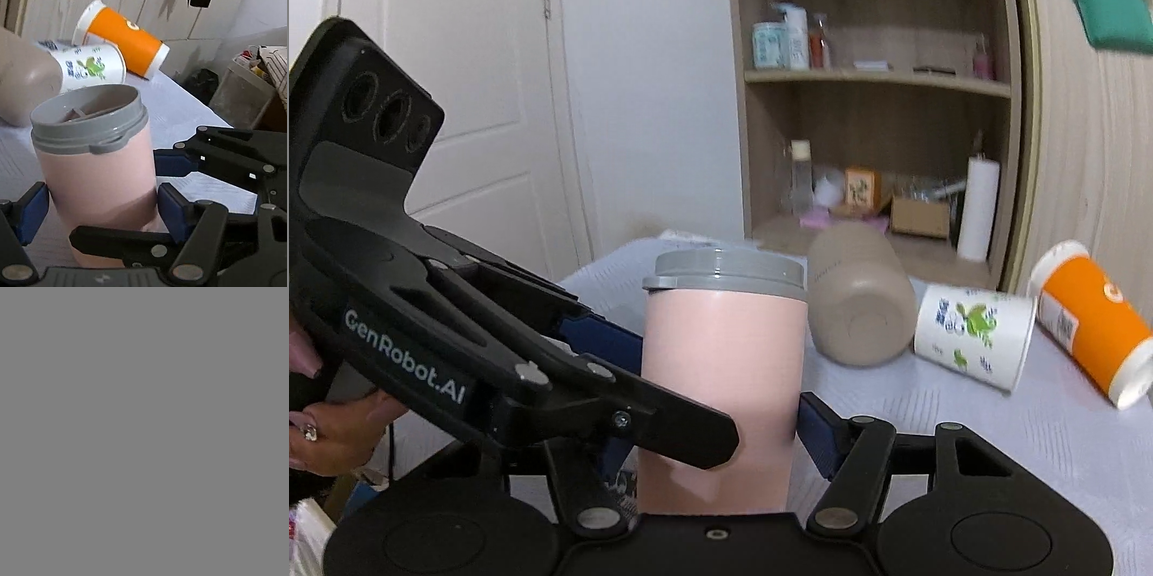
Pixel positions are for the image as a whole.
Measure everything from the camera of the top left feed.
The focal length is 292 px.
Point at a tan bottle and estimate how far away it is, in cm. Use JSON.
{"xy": [3, 70], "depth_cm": 23.5}
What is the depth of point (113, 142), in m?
0.120
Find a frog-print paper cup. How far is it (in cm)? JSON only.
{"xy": [88, 67], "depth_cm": 31.0}
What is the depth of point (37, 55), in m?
0.252
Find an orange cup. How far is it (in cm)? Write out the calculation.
Pixel: (125, 35)
Endpoints: (80, 17), (159, 67)
Size in pixels = sqrt((159 - 80)^2 + (67 - 17)^2) = 93 px
Real size ≈ 13.8 cm
Depth = focal length * real size / size in pixels = 292 * 13.8 / 93 = 43.3 cm
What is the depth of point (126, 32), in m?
0.410
